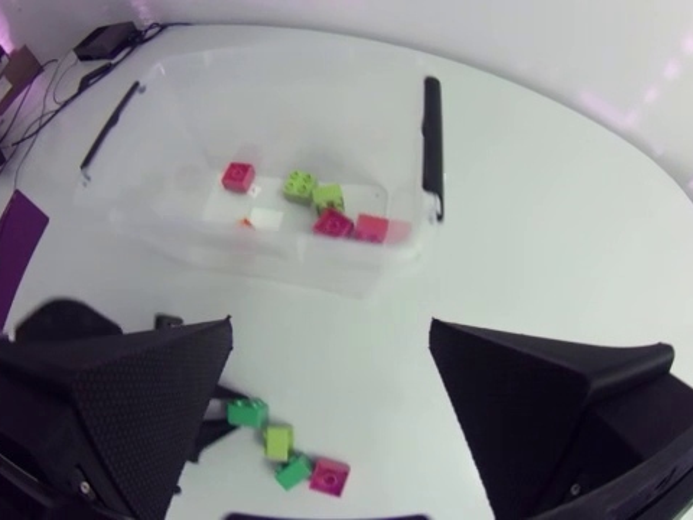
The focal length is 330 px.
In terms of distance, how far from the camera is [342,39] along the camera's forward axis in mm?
511

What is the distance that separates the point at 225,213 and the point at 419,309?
0.841 feet

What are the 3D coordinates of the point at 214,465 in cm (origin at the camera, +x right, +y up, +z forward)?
(-13.7, -22.2, 28.0)

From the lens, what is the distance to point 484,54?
0.448 meters

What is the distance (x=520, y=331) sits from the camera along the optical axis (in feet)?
1.040

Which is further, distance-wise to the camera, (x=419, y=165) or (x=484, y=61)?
(x=484, y=61)

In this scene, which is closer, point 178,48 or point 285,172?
point 285,172

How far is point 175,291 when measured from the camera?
0.353m

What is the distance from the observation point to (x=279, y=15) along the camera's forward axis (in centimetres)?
52.7

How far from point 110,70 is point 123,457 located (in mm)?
916

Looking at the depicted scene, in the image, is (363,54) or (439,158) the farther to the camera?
(363,54)

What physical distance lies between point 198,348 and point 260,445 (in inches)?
10.70

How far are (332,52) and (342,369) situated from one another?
29.5 cm

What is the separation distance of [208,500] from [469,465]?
0.914ft

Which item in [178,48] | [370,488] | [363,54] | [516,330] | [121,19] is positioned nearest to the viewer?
[363,54]

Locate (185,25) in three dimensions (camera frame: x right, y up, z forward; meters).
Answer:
(-0.407, 0.594, 0.602)

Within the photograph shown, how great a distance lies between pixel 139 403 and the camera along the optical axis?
52 millimetres

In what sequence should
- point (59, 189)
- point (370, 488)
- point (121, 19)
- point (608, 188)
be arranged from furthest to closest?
point (121, 19) → point (59, 189) → point (608, 188) → point (370, 488)

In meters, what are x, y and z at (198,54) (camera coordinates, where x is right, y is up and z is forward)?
(-0.144, 0.200, 0.251)

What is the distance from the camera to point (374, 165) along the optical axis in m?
0.354

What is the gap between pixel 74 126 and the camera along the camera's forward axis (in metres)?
0.499

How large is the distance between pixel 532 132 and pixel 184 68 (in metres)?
0.472

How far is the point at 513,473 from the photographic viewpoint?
55mm
